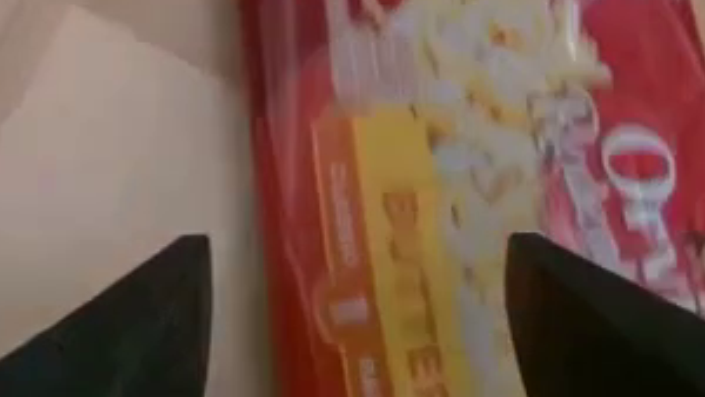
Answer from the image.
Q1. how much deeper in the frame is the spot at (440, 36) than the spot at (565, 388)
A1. Seen from the camera, the spot at (440, 36) lies further off than the spot at (565, 388) by about 3.9 cm.

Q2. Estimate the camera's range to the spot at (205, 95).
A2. The distance between the lens and the spot at (205, 95) is 12.6 cm.

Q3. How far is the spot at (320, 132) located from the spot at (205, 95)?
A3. The distance of the spot at (320, 132) from the spot at (205, 95) is about 2.2 cm.

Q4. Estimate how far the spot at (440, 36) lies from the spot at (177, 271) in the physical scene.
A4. A straight line from the spot at (177, 271) to the spot at (440, 36) would be 6.6 cm long.

